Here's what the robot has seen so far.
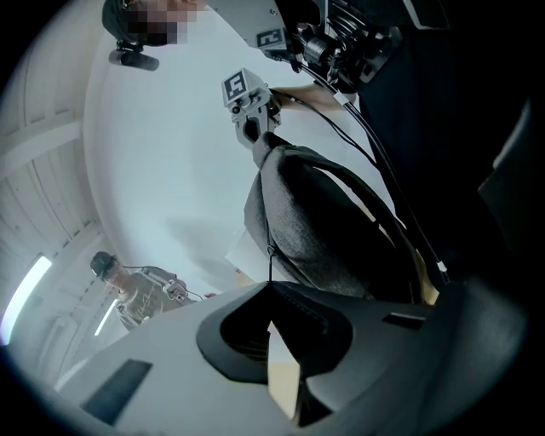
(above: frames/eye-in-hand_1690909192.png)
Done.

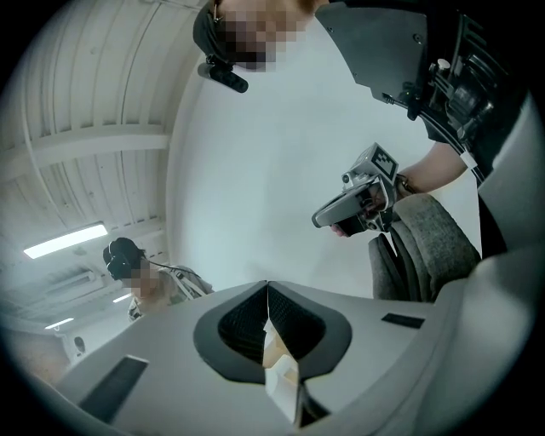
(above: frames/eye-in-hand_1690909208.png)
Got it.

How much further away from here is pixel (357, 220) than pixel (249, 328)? 15 cm farther.
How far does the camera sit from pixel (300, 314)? The depth is 7 cm.
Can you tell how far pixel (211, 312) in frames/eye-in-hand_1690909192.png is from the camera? The depth is 6 cm.
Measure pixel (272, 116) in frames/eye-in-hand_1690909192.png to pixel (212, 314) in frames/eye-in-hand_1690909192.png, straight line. About 30 cm apart.
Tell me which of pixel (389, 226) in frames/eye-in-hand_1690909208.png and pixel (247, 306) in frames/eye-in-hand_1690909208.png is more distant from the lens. Farther: pixel (389, 226) in frames/eye-in-hand_1690909208.png
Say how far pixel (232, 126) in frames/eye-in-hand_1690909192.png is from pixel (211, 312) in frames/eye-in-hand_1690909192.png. It comes to 60 cm.
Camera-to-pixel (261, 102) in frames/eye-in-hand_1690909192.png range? 19 cm from the camera.
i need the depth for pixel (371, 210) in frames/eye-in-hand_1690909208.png That's 20 cm.
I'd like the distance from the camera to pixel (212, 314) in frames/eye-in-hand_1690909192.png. Estimated at 5 cm.
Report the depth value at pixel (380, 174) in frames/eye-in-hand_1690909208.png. The camera is 18 cm from pixel (380, 174) in frames/eye-in-hand_1690909208.png.
